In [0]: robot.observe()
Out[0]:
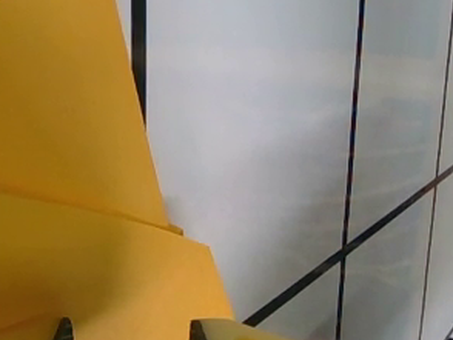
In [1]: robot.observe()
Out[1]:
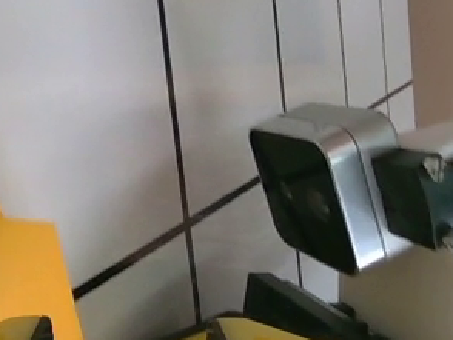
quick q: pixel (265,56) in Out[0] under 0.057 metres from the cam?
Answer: No.
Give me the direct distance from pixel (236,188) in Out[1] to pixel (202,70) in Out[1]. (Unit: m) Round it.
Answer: 0.05
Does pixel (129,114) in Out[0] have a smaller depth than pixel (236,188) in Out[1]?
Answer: Yes.
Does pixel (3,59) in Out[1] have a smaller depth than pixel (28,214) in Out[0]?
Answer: No.
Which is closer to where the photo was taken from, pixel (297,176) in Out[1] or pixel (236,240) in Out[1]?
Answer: pixel (297,176) in Out[1]
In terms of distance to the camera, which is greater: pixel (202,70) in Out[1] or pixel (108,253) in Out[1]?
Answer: pixel (202,70) in Out[1]
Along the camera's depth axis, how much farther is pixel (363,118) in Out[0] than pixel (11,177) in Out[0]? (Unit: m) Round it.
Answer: 0.12
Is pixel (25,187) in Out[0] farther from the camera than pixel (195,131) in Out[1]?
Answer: No.
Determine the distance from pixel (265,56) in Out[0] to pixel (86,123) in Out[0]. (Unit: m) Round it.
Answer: 0.06
